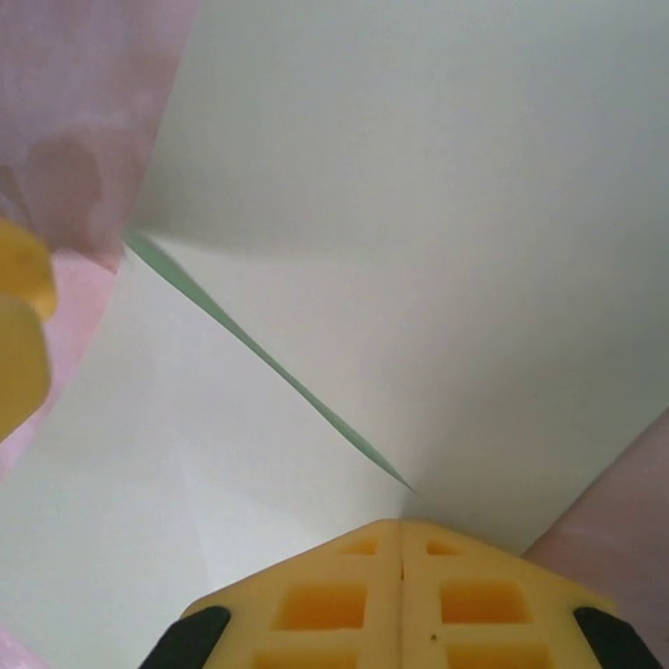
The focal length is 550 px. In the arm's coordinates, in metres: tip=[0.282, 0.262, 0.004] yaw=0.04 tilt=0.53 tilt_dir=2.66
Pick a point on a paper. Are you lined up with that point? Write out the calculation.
Paper: pixel (494, 219)
Spot straight below the gripper: (406, 547)
Gap right in the picture ≈ 0.014 m
Gap up in the picture ≈ 0.054 m
Picture right, in the arm's axes = (cos(yaw), sin(yaw)) = (cos(0.04), sin(0.04)) = (0.999, 0.040)
Picture up, in the arm's axes = (-sin(yaw), cos(yaw)) = (-0.040, 0.999)
Move = gap right × picture right + gap up × picture up = 0.014 × (0.999, 0.040) + 0.054 × (-0.040, 0.999) = (0.012, 0.055) m
Goal = tip + move = (0.282, 0.262) + (0.012, 0.055) = (0.294, 0.317) m
Length of the move = √(0.012² + 0.055²) = 0.056 m
Lined up (within 0.02 m)? 0.056 ≥ 0.02, so no
